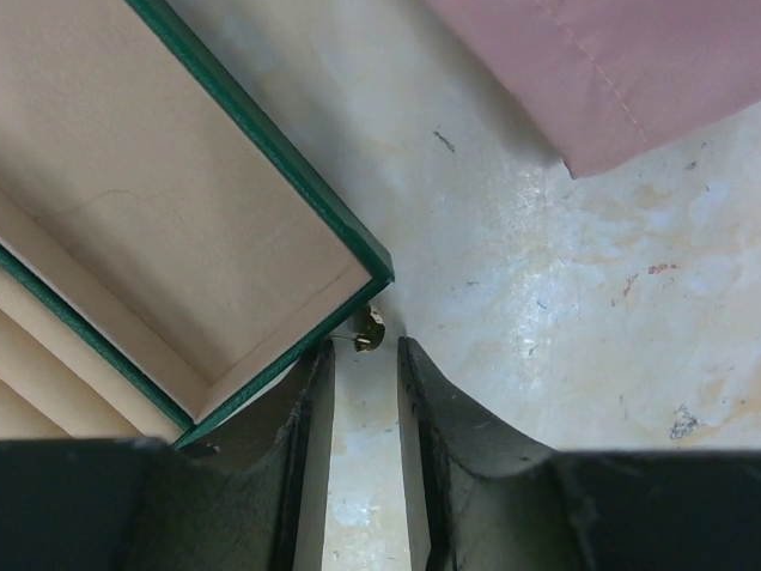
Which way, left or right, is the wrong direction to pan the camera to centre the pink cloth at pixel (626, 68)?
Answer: Left
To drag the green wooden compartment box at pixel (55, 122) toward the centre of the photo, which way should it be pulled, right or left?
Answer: Right
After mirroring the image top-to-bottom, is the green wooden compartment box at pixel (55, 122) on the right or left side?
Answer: Left
